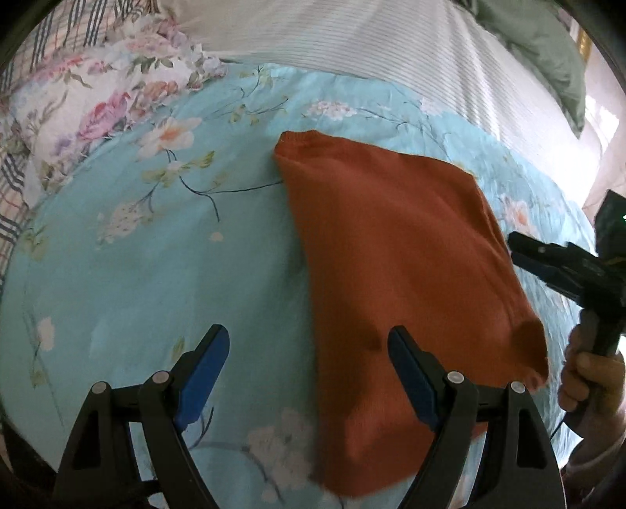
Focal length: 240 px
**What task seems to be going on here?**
Someone seems to be folding or handling a piece of cloth on a bed using hand-held grippers.

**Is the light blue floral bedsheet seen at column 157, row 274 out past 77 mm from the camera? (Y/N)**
Y

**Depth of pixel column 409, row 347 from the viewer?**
about 93 mm

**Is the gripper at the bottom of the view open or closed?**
The gripper is open, with its two jaws spread apart.

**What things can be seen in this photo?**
There is a folded rust-orange cloth, a light blue floral sheet, a pink flowered fabric, a plaid fabric, a white striped fabric, a green cushion or cloth, a hand holding a black device, and two gripper jaws.

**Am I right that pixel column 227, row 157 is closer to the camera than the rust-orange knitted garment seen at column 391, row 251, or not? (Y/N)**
N

